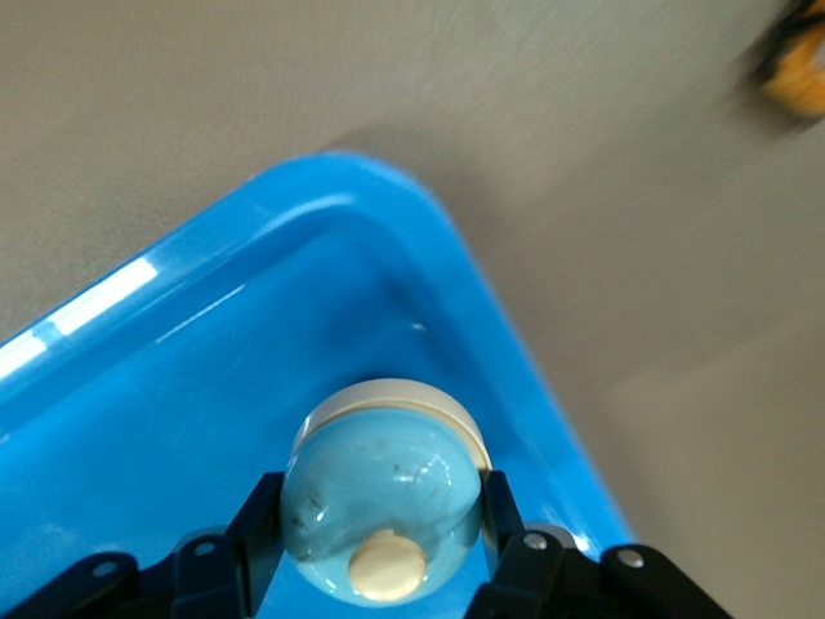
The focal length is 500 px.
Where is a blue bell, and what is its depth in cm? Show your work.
Pixel: (383, 503)
Edges: (282, 487), (480, 498)
Size in pixels = √((480 - 282)² + (498 - 487)²) = 198 px
True size ≈ 5.3 cm
Depth = focal length · true size / size in pixels = 500 · 5.3 / 198 = 13.4 cm
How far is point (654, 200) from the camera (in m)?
0.171
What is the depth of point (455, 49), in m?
0.152
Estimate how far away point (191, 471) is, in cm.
19.1
